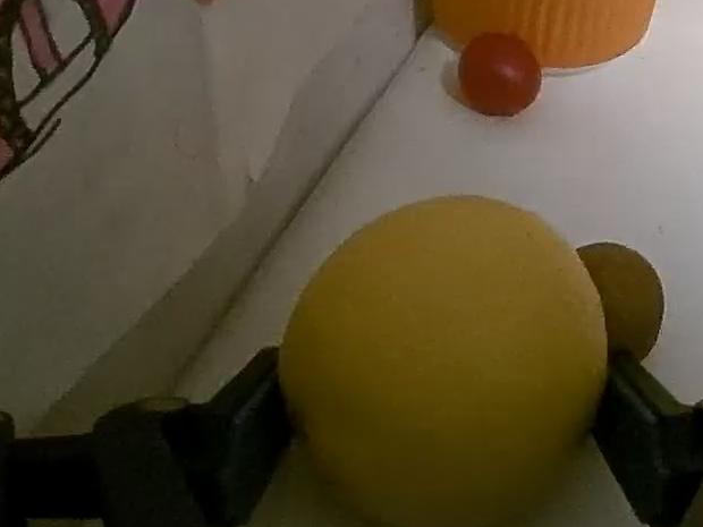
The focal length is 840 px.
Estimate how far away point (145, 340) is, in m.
0.155
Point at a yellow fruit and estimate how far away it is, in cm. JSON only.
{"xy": [445, 347], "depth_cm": 12.0}
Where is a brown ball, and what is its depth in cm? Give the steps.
Location: (627, 286)
Edge pixels: (612, 242), (648, 356)
Span in pixels = √((648 - 612)² + (356 - 242)²) = 120 px
True span ≈ 2.6 cm
Distance from the camera = focal length · true span / span in pixels = 840 · 2.6 / 120 = 18.2 cm
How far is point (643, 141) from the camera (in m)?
0.248
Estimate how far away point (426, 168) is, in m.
0.234
